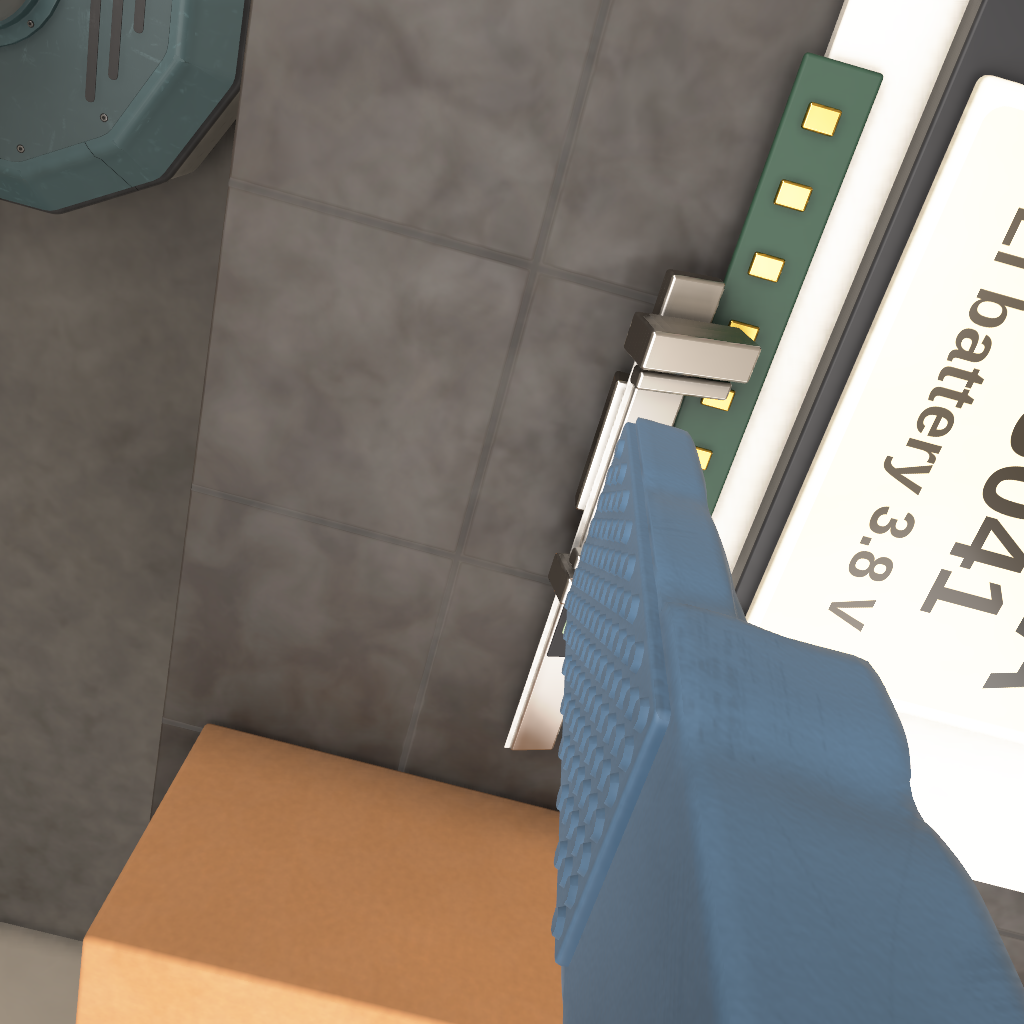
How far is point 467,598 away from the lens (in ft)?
1.975

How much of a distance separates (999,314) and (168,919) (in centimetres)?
51.8

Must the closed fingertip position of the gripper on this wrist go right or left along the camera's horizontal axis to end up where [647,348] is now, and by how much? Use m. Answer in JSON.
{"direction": "right", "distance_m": 0.052}

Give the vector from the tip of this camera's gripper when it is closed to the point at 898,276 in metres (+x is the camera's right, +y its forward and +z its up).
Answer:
(0.170, 0.313, 0.110)

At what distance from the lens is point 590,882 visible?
0.281 feet

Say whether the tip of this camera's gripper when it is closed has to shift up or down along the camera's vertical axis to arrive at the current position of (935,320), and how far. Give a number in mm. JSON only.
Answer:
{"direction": "up", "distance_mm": 91}

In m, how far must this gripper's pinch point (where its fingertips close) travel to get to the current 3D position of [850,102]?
0.385

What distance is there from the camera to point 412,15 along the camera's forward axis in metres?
0.466

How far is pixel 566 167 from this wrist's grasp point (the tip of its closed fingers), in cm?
38.7

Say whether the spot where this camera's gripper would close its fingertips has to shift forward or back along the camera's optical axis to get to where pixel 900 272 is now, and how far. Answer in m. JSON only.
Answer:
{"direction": "forward", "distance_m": 0.312}

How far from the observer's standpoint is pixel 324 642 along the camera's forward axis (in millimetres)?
624

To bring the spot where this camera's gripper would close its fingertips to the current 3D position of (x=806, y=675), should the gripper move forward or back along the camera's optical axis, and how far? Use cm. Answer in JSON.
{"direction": "back", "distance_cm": 6.1}

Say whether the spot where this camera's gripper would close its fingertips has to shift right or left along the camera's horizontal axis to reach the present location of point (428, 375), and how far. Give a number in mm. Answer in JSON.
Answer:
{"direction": "left", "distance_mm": 58}

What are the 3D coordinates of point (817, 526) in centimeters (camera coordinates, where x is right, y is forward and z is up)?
(16.1, 51.3, -0.8)

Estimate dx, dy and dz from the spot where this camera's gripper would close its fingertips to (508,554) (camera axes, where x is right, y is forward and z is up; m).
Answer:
(-0.014, 0.443, -0.026)

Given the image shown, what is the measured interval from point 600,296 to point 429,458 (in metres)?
0.134

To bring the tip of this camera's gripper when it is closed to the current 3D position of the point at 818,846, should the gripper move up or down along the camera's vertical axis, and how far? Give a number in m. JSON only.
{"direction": "down", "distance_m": 0.022}

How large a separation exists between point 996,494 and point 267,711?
46.0 cm

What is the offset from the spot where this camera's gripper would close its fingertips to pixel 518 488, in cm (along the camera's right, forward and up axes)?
(-0.8, 42.3, 1.4)

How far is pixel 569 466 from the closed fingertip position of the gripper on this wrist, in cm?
41.7
